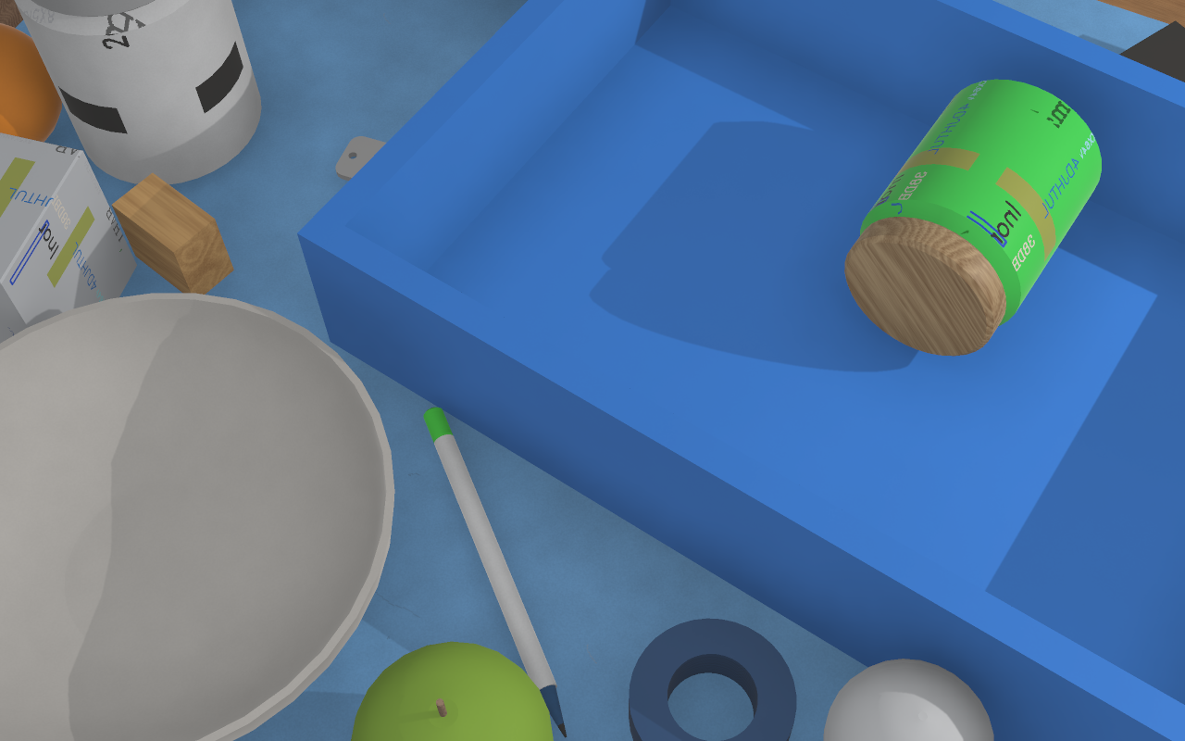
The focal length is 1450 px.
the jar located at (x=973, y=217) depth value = 55.5 cm
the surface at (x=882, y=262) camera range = 57.1 cm
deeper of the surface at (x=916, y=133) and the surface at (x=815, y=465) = The surface at (x=916, y=133)
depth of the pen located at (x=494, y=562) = 55.2 cm
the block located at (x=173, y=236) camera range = 60.3 cm
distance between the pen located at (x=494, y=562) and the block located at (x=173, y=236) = 19.5 cm
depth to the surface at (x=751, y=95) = 68.5 cm
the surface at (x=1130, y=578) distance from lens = 55.0 cm
